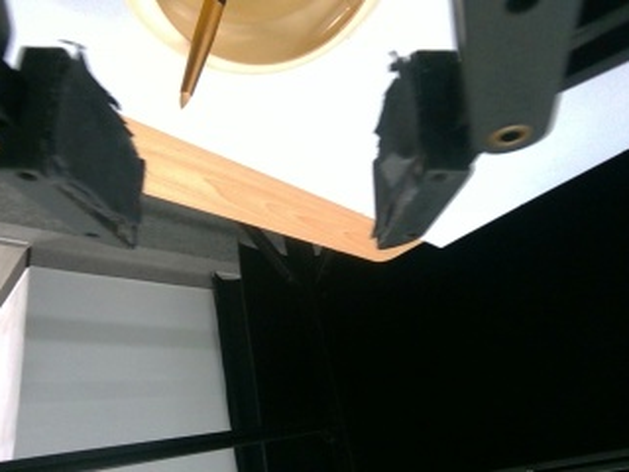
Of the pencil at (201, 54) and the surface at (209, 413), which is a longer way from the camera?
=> the surface at (209, 413)
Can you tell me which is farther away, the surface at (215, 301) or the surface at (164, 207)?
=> the surface at (215, 301)
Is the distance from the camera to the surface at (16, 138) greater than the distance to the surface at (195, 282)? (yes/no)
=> no
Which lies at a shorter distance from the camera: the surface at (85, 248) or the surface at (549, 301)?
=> the surface at (549, 301)
